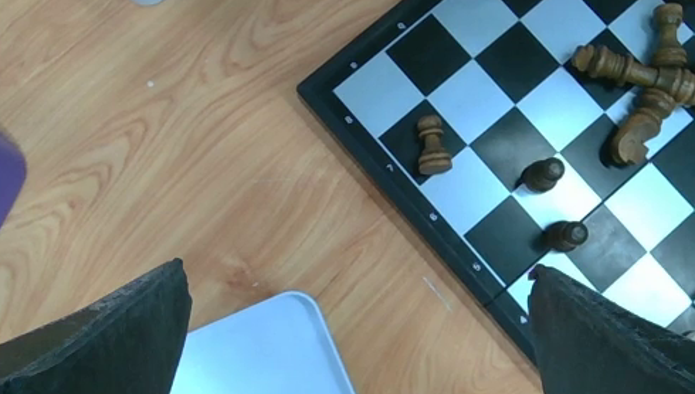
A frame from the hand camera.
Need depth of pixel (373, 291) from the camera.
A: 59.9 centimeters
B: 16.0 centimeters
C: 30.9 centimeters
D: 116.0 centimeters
C: 30.9 centimeters
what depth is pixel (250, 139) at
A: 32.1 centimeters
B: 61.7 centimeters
A: 32.1 centimeters
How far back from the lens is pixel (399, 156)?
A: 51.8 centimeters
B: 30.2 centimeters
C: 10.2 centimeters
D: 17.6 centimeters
B: 30.2 centimeters
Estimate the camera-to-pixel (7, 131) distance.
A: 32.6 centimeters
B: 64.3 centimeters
A: 32.6 centimeters
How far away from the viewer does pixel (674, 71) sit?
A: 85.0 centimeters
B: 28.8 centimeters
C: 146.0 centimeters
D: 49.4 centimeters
B: 28.8 centimeters
